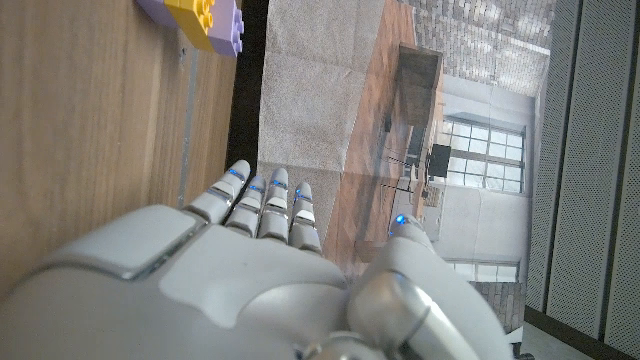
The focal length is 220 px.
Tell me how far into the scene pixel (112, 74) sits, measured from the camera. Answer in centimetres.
13.5 centimetres or so.

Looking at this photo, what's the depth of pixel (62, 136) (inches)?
Around 4.2 inches.

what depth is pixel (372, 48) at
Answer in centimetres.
About 52.3 centimetres from the camera.

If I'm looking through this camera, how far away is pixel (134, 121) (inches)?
Approximately 6.4 inches.

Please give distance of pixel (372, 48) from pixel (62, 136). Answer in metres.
My estimate is 0.561 metres.

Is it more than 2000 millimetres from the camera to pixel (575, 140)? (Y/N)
N

